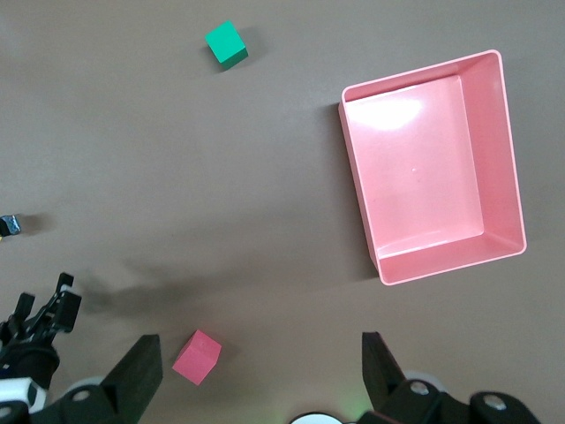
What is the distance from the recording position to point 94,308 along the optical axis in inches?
26.44

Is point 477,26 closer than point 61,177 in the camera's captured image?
Yes

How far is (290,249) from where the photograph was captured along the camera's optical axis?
0.651m

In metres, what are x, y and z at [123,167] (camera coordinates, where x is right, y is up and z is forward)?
(-0.296, 0.084, 0.622)

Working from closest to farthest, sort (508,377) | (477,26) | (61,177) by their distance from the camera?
(477,26)
(61,177)
(508,377)

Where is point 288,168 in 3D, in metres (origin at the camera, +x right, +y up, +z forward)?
(0.006, 0.082, 0.624)

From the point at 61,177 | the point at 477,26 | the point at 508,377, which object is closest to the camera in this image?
the point at 477,26

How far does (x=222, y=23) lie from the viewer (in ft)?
1.903

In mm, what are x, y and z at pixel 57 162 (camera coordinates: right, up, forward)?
(-416, 93, 620)

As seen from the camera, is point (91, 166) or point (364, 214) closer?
point (364, 214)

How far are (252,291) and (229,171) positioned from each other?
0.773 feet

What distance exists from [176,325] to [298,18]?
613 mm

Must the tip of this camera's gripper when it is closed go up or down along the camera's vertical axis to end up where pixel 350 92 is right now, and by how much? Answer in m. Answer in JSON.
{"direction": "up", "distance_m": 0.248}

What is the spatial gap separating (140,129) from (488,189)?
0.630 meters

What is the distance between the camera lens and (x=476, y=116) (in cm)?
58.4

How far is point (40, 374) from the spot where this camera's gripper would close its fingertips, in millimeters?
473

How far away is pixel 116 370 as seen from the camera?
0.386 ft

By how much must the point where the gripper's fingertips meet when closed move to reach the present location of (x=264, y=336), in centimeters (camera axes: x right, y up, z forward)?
(-3.0, -18.6, 51.9)

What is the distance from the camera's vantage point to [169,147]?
0.617m

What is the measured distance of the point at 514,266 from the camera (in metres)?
0.656

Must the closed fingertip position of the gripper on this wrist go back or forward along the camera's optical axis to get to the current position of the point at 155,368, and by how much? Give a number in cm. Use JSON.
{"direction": "back", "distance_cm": 2.0}

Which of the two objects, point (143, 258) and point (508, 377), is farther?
point (508, 377)

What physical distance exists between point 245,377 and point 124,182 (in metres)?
0.456

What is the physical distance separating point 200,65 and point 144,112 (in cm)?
13.0

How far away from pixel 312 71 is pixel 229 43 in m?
0.148

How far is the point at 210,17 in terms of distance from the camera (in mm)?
578

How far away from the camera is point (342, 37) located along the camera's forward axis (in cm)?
58.4
